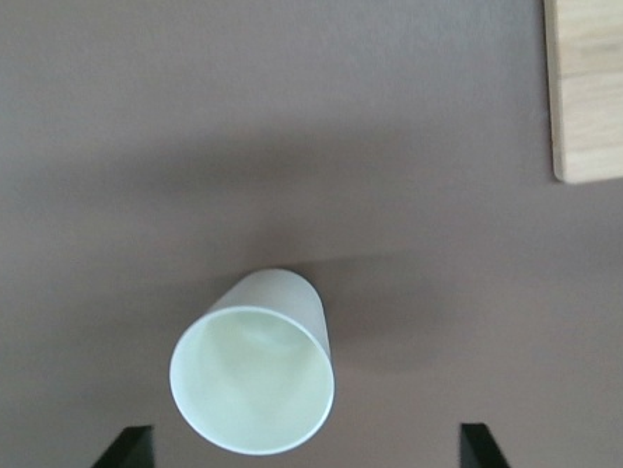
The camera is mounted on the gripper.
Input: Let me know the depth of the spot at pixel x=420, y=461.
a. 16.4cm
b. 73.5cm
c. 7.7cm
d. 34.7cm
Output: d.
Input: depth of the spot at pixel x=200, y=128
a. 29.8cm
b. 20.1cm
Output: a.
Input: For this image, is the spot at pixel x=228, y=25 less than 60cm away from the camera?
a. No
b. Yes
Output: b.
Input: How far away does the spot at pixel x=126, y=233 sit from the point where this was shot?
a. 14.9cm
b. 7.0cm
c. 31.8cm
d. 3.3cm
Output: c.
